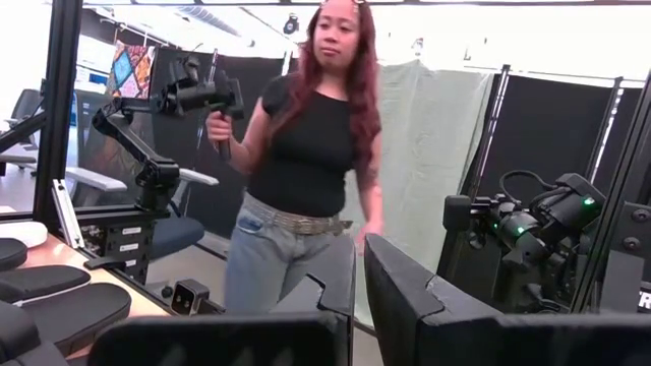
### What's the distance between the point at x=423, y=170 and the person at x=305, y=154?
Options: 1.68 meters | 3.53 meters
1.68 meters

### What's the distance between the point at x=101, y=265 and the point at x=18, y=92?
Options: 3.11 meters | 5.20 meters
3.11 meters

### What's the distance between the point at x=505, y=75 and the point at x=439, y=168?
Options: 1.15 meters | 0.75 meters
0.75 meters

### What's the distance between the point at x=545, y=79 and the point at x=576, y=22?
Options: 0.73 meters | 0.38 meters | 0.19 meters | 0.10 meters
0.38 meters

